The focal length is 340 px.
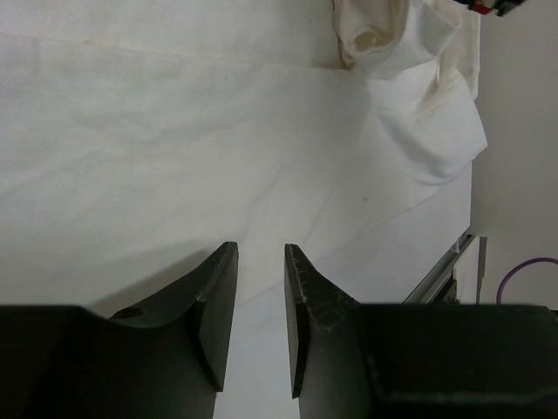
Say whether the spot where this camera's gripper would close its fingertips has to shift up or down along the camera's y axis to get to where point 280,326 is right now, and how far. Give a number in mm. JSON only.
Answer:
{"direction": "down", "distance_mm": 56}

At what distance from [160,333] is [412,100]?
0.363 meters

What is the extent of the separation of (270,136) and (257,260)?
71 mm

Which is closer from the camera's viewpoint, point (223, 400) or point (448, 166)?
point (223, 400)

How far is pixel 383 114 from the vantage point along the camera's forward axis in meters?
0.304

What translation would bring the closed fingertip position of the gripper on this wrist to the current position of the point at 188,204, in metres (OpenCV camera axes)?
(-0.033, -0.020, 0.007)

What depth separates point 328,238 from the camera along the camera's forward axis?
25.3 centimetres

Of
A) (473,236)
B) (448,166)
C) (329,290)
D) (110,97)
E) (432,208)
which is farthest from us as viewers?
(473,236)

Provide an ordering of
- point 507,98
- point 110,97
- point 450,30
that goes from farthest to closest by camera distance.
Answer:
point 507,98 > point 450,30 > point 110,97

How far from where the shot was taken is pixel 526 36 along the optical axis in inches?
22.06

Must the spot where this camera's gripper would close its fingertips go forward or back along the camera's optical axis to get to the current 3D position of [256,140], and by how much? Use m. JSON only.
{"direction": "forward", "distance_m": 0.038}

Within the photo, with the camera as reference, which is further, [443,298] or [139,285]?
[443,298]

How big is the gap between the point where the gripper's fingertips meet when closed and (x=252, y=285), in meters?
0.051

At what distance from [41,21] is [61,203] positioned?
2.32 inches

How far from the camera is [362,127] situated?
27.9 centimetres

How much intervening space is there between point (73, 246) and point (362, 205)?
0.225 m

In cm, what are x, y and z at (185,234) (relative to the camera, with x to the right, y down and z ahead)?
(-4.0, 1.0, 15.7)

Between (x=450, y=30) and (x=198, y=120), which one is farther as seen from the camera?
(x=450, y=30)

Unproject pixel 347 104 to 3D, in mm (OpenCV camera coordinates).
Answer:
(57, -82, 259)

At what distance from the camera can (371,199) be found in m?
0.304

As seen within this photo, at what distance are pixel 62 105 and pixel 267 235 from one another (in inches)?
4.73

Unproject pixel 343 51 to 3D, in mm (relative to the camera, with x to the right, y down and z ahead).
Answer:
(51, -116, 245)

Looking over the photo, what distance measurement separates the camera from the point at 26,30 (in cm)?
10.6

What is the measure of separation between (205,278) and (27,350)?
6.8 centimetres

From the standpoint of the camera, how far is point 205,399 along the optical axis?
0.087m

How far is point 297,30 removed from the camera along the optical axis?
207mm

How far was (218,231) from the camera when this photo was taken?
0.172 meters
